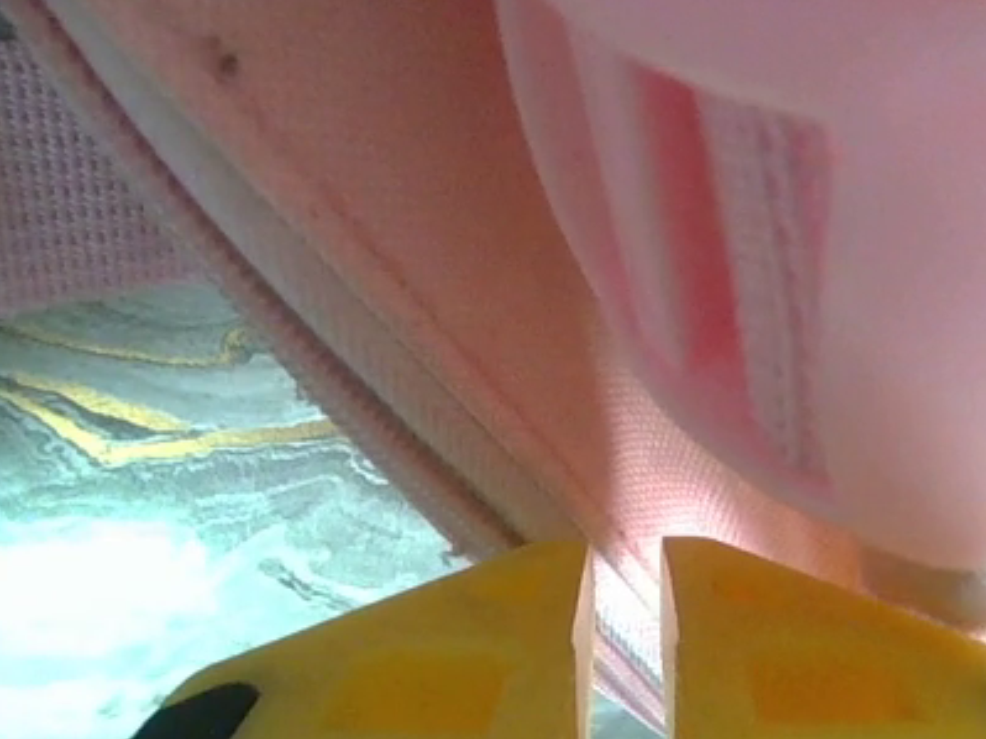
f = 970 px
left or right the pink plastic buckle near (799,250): right
